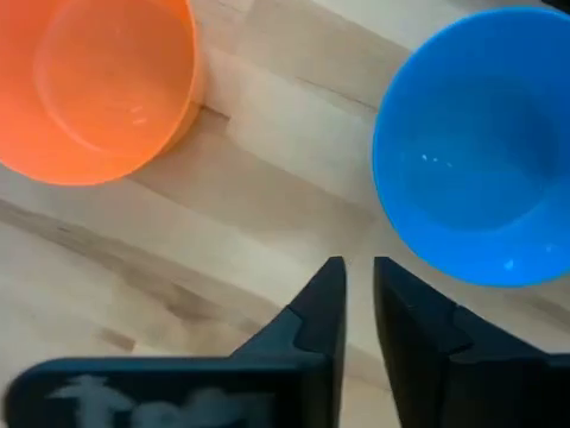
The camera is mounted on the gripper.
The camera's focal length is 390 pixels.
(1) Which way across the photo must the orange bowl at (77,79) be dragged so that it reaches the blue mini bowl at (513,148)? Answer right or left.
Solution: right
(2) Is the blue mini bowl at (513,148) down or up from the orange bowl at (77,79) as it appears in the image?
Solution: down
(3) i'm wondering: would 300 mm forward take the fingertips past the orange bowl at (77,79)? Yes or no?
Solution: yes
